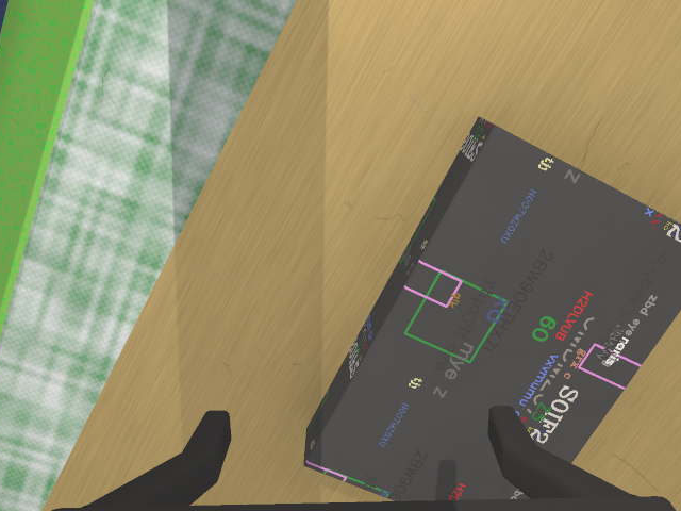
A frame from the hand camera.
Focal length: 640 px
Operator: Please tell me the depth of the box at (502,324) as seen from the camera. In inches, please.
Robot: 8.8 inches
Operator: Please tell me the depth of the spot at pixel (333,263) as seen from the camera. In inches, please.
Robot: 9.6 inches
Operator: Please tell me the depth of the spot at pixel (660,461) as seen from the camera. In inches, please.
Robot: 10.9 inches
